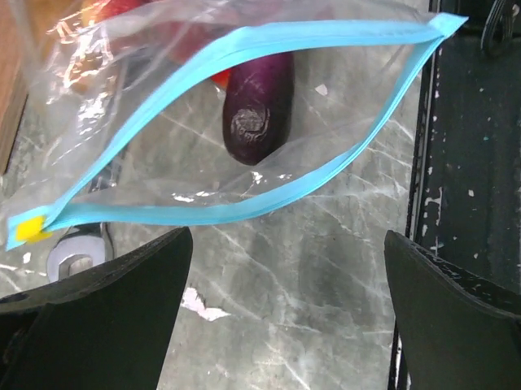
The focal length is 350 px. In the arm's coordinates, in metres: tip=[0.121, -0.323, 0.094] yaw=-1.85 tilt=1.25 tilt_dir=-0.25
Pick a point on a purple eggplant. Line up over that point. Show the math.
Purple eggplant: at (257, 106)
Where the gripper would land: (305, 270)
Gap right in the picture ≈ -0.025 m
Gap up in the picture ≈ 0.092 m
Picture right, in the arm's axes = (cos(yaw), sin(yaw)) = (cos(-1.85), sin(-1.85)) = (-0.276, -0.961)
Picture up, in the arm's axes = (-sin(yaw), cos(yaw)) = (0.961, -0.276)
Move = gap right × picture right + gap up × picture up = -0.025 × (-0.276, -0.961) + 0.092 × (0.961, -0.276) = (0.095, -0.001) m
Goal = tip + move = (0.121, -0.323) + (0.095, -0.001) = (0.216, -0.324) m
Length of the move = √(0.095² + (-0.001)²) = 0.095 m
Already lined up (within 0.02 m)? 0.095 ≥ 0.02, so no
